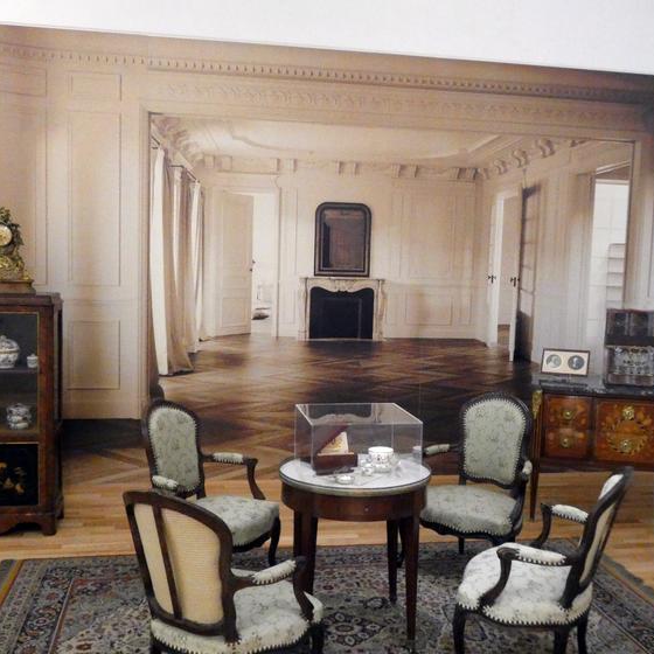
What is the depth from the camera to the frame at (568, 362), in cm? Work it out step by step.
Opposite edges: (541, 361), (589, 363)
Actual size across the view ≈ 31.2 cm
Size in the image = √((589 - 541)² + (363 - 361)²) = 48 px
Focal length ≈ 810 px
Distance = focal length · actual size / size in the image = 810 · 31.2 / 48 = 526.5 cm
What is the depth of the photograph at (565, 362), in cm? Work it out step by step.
Opposite edges: (541, 360), (589, 363)
Actual size across the view ≈ 31.3 cm
Size in the image = √((589 - 541)² + (363 - 360)²) = 48 px
Distance = focal length · actual size / size in the image = 810 · 31.3 / 48 = 528.2 cm
